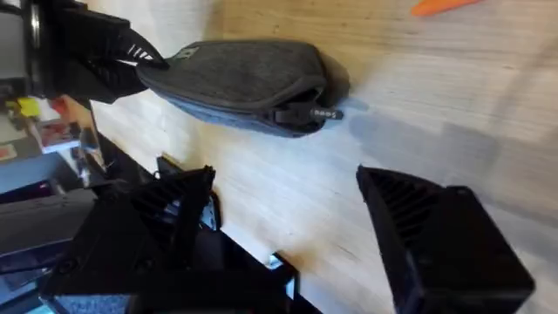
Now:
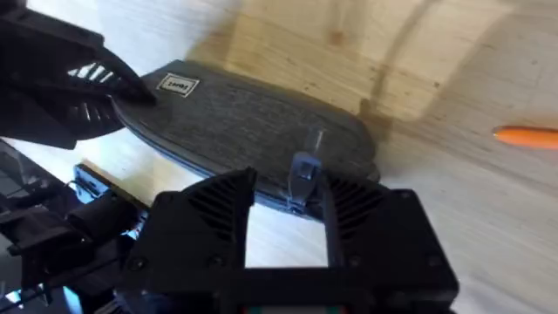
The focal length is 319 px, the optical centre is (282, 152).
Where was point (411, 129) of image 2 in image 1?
[350, 38]
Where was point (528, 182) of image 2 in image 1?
[460, 53]
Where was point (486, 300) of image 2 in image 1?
hidden
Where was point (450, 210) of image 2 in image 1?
[402, 111]
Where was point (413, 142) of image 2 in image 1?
[355, 50]
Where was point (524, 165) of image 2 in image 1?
[451, 35]
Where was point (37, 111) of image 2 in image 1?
[86, 75]
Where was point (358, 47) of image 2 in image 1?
out of view
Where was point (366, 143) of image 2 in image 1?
[309, 58]
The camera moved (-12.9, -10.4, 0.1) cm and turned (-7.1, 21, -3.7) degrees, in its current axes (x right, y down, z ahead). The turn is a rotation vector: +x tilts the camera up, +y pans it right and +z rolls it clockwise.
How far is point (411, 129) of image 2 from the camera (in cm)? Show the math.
Match in image 1: (350, 38)
Lens distortion: small
Corrected for the turn = (350, 38) rotated by (7.1, -21, 3.7) degrees = (241, -6)
Shift in x = 241 - 411 = -170 px
Pixels from centre = 241 - 282 = -41 px
Depth = (focal length · move right - pixels from centre · move ahead) / shift = (319 · (-12.9) - (-41) · 0.1) / (-170) = (-4115.1 - (-4.1)) / (-170) = -4111 / (-170) = 24.2 cm
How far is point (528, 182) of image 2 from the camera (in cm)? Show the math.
Match in image 1: (460, 53)
Lens distortion: small
Corrected for the turn = (460, 53) rotated by (7.1, -21, 3.7) degrees = (338, 30)
Shift in x = 338 - 528 = -190 px
Pixels from centre = 338 - 282 = 56 px
Depth = (focal length · move right - pixels from centre · move ahead) / shift = (319 · (-12.9) - 56 · 0.1) / (-190) = (-4115.1 - 5.6) / (-190) = -4120.7 / (-190) = 21.7 cm
